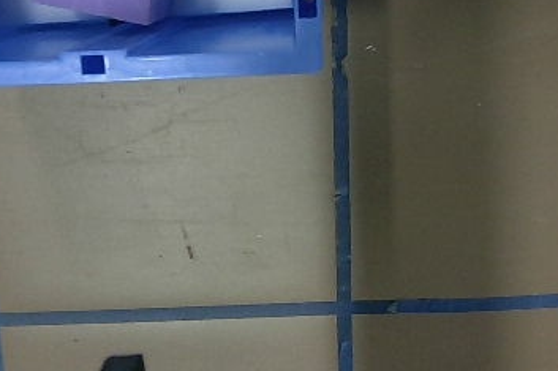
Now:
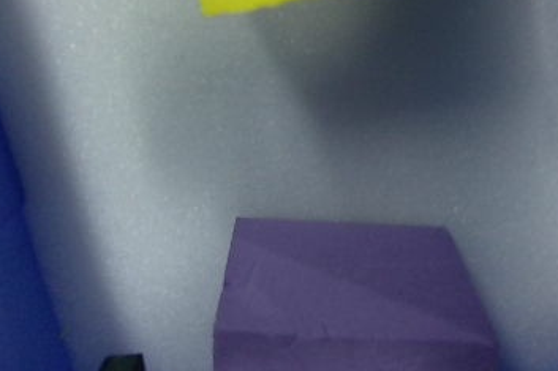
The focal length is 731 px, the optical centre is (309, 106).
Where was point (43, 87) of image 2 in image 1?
out of view
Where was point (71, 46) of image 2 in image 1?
out of view
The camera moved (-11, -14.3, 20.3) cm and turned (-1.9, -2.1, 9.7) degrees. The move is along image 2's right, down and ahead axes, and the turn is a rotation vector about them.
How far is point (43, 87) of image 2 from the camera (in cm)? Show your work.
Same point in image 1: out of view, so can't triangulate
Depth ≈ 19.4 cm
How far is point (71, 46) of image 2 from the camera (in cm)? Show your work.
Same point in image 1: out of view, so can't triangulate
Depth ≈ 19.1 cm
